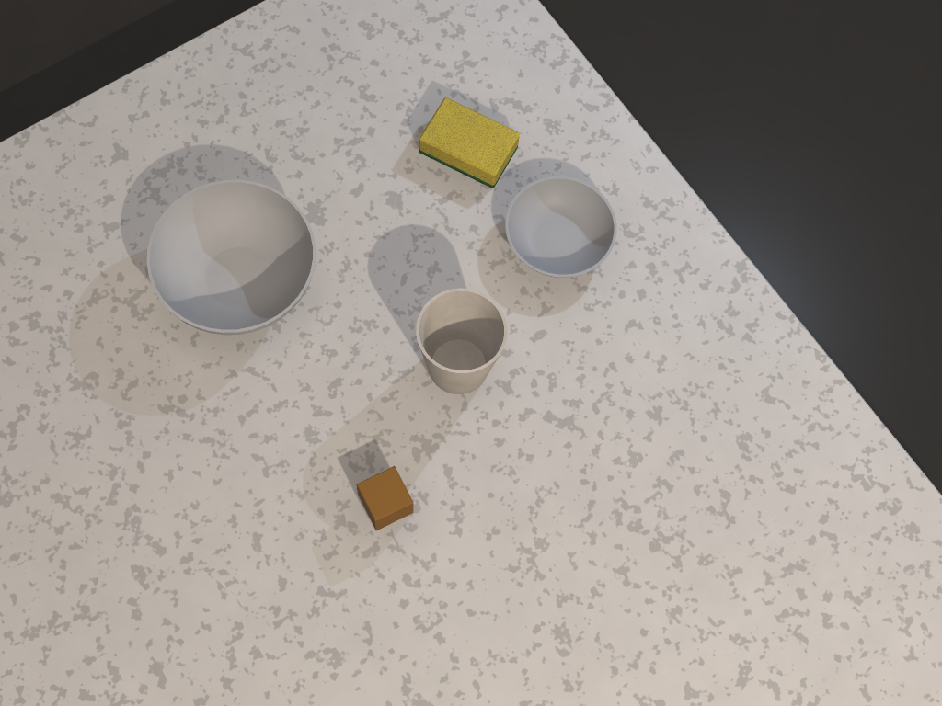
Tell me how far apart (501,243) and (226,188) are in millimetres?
285

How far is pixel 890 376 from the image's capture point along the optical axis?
2.092 m

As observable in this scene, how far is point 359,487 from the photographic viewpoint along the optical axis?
132.4 cm

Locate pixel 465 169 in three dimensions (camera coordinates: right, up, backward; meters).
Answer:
(-0.005, 0.192, -1.476)

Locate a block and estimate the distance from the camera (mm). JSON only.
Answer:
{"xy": [385, 498], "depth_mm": 1321}

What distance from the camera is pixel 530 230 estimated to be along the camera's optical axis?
1465mm

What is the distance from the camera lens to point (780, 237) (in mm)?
2165

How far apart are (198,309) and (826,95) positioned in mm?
1250

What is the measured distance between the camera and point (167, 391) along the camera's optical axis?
139.2 centimetres

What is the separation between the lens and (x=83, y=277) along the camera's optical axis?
56.33 inches

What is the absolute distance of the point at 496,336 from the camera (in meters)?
1.358

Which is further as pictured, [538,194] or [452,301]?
[538,194]

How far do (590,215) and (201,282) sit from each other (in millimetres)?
405

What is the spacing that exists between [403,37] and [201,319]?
397 mm

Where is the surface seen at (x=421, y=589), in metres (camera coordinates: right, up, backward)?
(-0.046, -0.223, -1.332)

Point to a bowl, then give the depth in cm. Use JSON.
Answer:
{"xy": [231, 256], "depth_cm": 144.1}

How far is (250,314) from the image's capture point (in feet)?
4.649

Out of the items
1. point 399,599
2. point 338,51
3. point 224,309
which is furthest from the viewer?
point 338,51

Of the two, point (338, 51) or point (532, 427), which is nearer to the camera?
point (532, 427)
